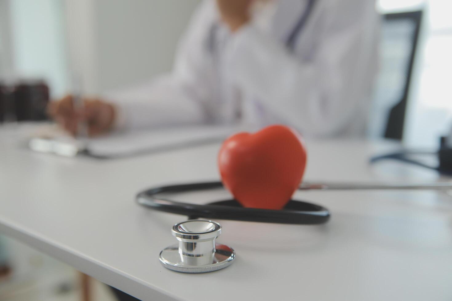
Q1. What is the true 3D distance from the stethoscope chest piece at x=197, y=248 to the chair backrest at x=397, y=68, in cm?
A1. 118.2 cm

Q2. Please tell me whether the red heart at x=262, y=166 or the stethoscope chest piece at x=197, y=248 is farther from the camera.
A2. the red heart

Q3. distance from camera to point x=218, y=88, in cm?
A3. 148.7 cm

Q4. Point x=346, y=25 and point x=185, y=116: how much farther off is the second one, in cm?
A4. 22.5 cm

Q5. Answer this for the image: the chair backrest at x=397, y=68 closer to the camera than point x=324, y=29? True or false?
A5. false

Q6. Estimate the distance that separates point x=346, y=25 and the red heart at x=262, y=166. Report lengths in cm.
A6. 69.4 cm

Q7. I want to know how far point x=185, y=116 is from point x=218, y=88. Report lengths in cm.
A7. 24.3 cm

